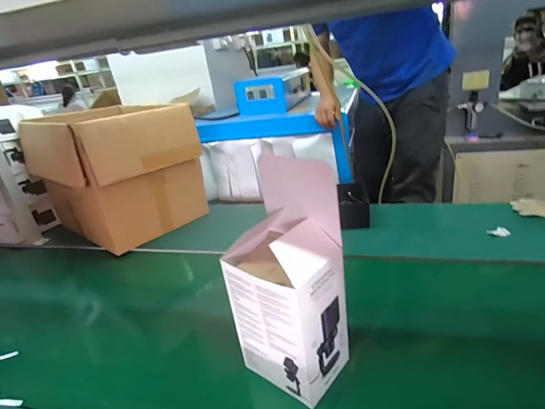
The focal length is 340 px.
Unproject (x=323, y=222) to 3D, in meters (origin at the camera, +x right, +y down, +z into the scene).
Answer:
(0.078, 0.028, 0.507)

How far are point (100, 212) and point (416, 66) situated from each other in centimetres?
110.9

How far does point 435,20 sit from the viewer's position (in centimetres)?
106.9

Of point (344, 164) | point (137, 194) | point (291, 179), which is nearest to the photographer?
point (291, 179)

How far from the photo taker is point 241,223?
1.39 meters

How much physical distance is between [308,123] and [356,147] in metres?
0.22

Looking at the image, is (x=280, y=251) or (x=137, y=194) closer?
(x=280, y=251)

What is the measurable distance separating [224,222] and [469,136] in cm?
149.0

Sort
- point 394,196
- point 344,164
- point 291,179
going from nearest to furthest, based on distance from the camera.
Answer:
point 291,179
point 394,196
point 344,164

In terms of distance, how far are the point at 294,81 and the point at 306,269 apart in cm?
156.9

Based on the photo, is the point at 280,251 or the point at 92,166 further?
the point at 92,166

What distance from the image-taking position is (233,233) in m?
1.37

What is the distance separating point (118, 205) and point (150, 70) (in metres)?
1.32

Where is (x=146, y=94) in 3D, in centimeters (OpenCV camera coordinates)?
(-77.6, -67.9, 214.1)

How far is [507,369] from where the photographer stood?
1.741ft

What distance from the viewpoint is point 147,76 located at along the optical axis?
2.08m

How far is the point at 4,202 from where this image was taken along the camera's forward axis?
1250mm

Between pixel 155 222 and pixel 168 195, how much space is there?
0.10 meters

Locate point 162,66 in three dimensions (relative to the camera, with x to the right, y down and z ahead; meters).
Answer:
(-0.646, -0.816, 2.038)

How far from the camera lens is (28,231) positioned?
4.273 feet

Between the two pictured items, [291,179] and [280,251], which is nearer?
[280,251]

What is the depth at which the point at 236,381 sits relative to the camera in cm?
66.8

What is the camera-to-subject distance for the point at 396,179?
1207 mm
